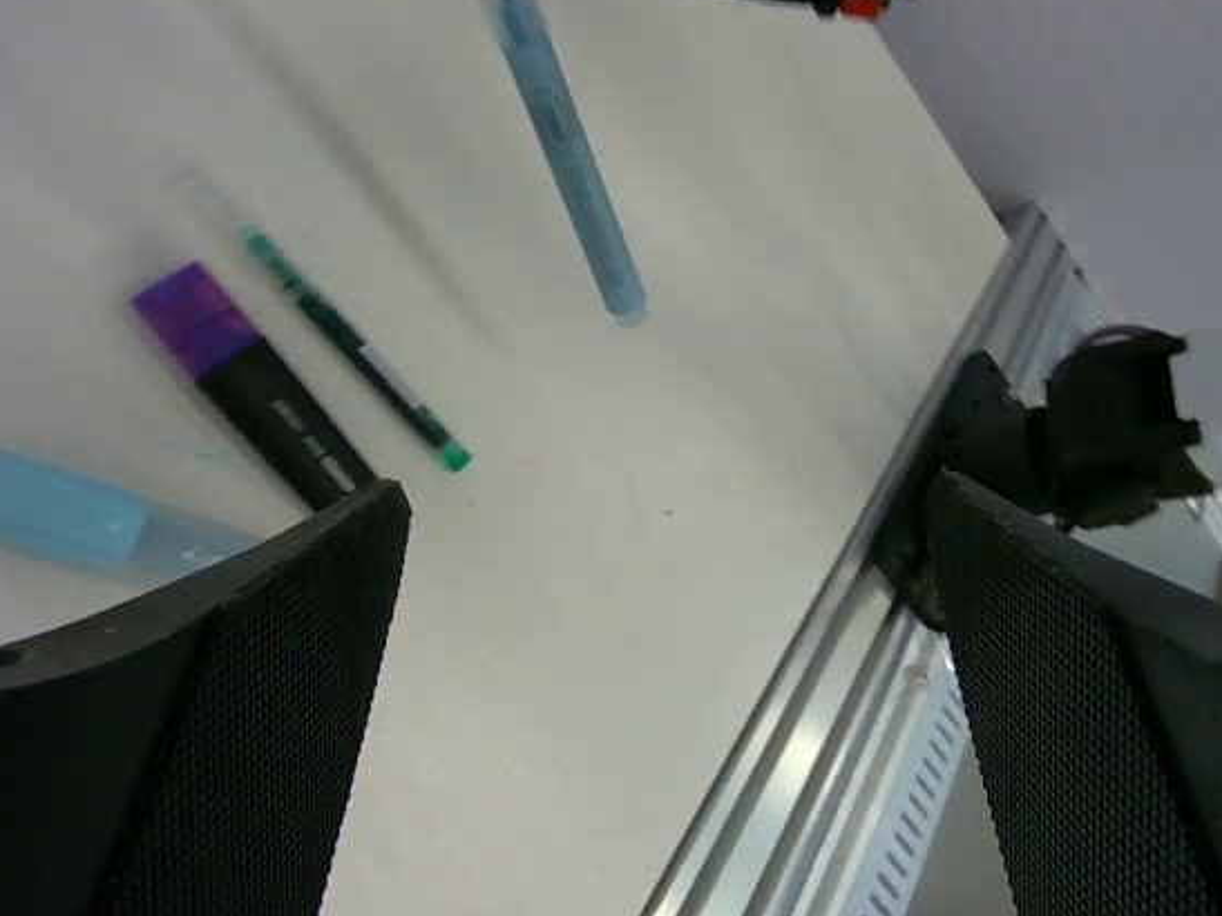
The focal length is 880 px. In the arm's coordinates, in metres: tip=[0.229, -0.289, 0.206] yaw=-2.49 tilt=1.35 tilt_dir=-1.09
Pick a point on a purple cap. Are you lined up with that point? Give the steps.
Purple cap: at (184, 309)
Spot straight below the gripper: (317, 630)
Gap right in the image ≈ -0.062 m
Gap up in the image ≈ 0.093 m
Image right, in the arm's axes = (cos(yaw), sin(yaw)) = (cos(-2.49), sin(-2.49)) = (-0.795, -0.606)
Image up, in the arm's axes = (-sin(yaw), cos(yaw)) = (0.606, -0.795)
Move = gap right · image right + gap up · image up = -0.062 · (-0.795, -0.606) + 0.093 · (0.606, -0.795) = (0.106, -0.036) m
Goal = tip + move = (0.229, -0.289) + (0.106, -0.036) = (0.335, -0.325) m
Distance to move = √(0.106² + (-0.036)²) = 0.112 m
Lined up (within 0.02 m)? 0.112 ≥ 0.02, so no
